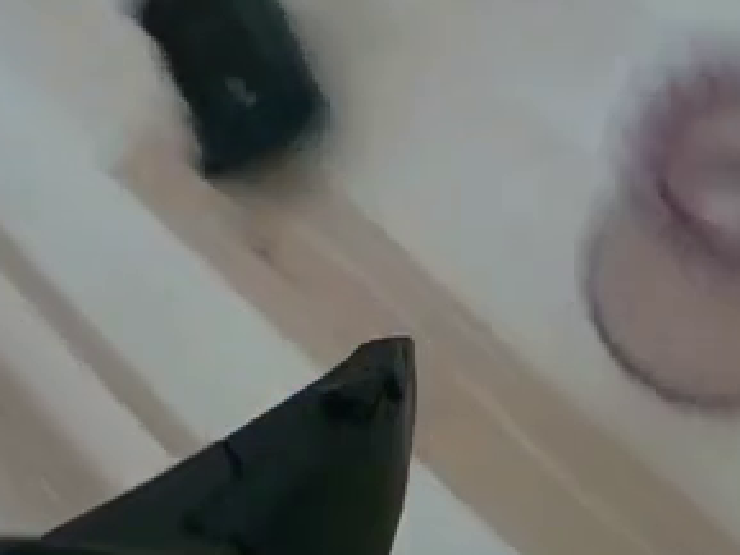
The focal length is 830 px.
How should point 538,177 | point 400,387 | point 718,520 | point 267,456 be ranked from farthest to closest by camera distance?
point 538,177
point 718,520
point 400,387
point 267,456

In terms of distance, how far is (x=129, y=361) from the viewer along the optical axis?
253 mm

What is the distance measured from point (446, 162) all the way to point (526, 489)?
88 mm

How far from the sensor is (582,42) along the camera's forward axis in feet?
0.71

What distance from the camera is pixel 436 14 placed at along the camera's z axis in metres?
0.24

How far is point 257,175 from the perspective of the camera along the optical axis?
9.62 inches

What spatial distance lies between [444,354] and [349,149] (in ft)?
0.21

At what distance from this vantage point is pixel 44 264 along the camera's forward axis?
269mm

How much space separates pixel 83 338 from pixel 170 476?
19.7cm

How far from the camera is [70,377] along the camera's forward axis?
10.17 inches

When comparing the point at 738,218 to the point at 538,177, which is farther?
the point at 538,177

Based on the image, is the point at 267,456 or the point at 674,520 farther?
the point at 674,520

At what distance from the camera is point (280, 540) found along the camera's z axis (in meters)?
0.07

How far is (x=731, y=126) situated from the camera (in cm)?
19.4

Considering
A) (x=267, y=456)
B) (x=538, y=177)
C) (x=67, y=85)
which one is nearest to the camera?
(x=267, y=456)

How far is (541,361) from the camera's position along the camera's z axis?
20.4 centimetres

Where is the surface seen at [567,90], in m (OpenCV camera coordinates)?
(0.053, -0.050, 0.215)

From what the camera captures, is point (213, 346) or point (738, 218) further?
point (213, 346)

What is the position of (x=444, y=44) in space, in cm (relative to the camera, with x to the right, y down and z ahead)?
(2.1, -6.7, 23.4)

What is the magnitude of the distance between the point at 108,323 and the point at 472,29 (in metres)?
0.13

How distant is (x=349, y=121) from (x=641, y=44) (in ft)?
0.28

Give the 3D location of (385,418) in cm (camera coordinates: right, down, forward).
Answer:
(0.2, 1.5, 9.1)
